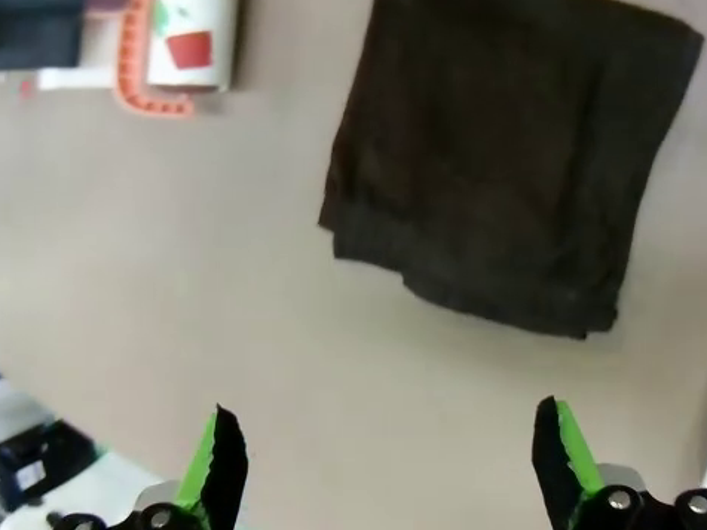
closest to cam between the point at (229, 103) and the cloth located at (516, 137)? cloth located at (516, 137)
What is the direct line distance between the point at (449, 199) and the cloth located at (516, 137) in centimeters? 4.4
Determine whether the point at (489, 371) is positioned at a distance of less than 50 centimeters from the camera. Yes
